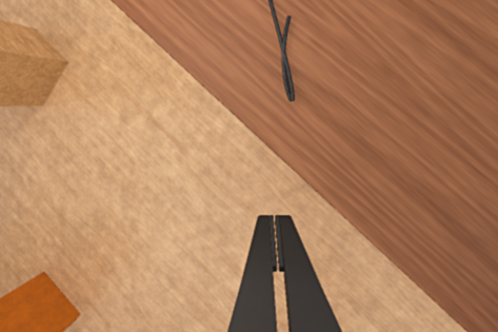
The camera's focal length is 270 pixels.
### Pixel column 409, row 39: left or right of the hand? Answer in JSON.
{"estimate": "right"}

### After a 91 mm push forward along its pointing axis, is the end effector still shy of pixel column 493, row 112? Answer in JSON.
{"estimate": true}

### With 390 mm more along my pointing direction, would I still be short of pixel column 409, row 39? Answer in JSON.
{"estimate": false}

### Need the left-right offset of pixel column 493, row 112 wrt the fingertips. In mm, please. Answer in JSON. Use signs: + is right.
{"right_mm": 251}

